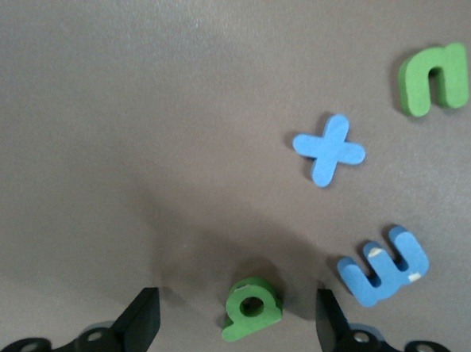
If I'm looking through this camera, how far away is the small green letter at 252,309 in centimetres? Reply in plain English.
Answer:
About 15.0 cm.
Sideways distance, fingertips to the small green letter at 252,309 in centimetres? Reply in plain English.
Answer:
Should be 0.9 cm to the right.
